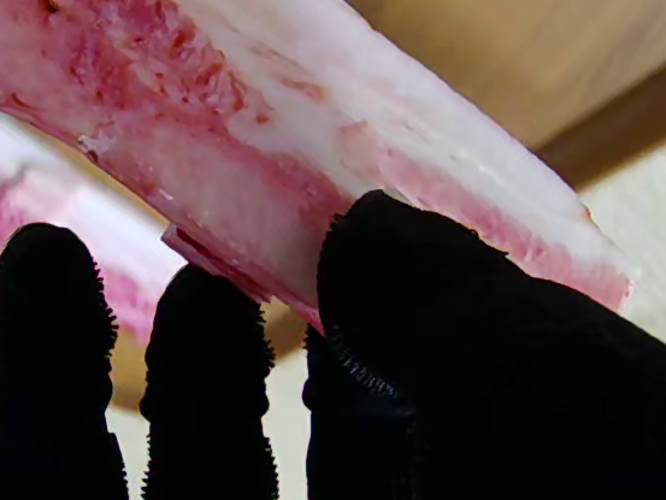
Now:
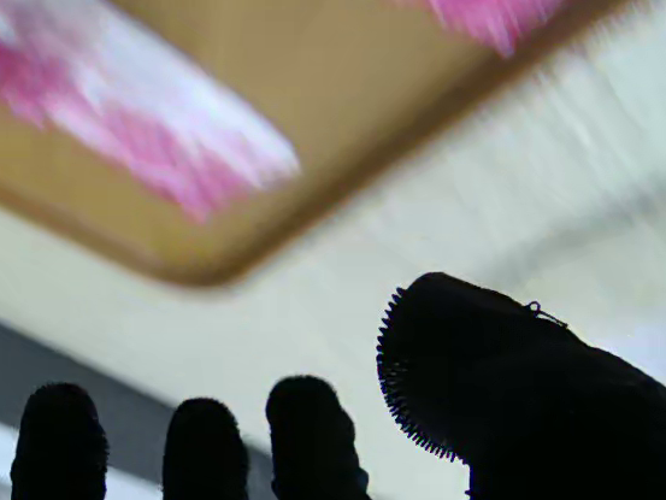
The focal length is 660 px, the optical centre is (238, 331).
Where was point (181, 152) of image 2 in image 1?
[142, 294]
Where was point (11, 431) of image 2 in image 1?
out of view
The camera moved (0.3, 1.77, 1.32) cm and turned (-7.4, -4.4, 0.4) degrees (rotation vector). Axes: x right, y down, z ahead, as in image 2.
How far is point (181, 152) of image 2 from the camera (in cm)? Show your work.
Same point in image 1: (142, 294)
Lens distortion: small
With the camera's turn undone = (142, 294) rotated by (7.4, 4.4, -0.4) degrees = (192, 209)
Parallax in y = 209 − 152 = 57 px
Pixels from centre = 209 − 331 = -122 px
Depth = (focal length × move down − pixels from centre × move ahead) / parallax = (660 × 1.77 − (-122) × 1.32) / 57 = (1168.2 − (-161.04)) / 57 = 1329.24 / 57 = 23.3 cm
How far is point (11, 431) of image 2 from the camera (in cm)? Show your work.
Same point in image 1: out of view, so can't triangulate
Depth by eye ≈ 44.1 cm
